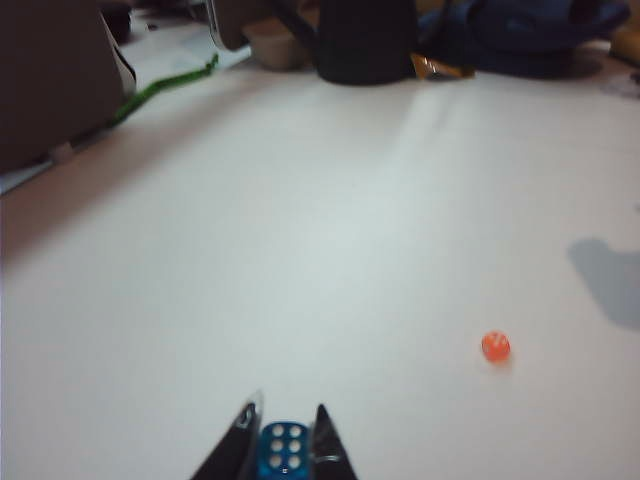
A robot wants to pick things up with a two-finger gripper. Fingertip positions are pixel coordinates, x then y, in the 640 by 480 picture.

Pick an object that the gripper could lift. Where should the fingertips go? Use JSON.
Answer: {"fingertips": [[485, 329], [504, 375]]}

